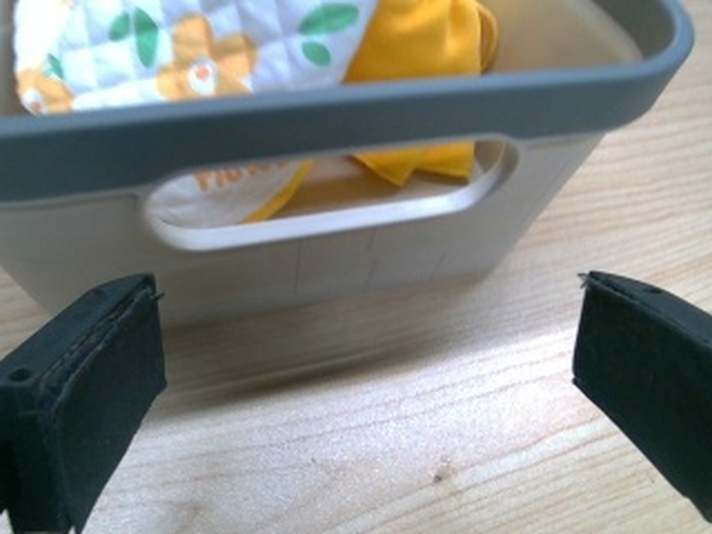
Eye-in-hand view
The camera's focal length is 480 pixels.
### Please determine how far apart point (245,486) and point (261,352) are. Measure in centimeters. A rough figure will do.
4

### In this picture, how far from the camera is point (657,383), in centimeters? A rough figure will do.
8

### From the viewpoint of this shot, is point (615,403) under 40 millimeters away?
nope

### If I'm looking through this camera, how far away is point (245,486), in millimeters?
129

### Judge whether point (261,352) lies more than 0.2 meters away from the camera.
nope

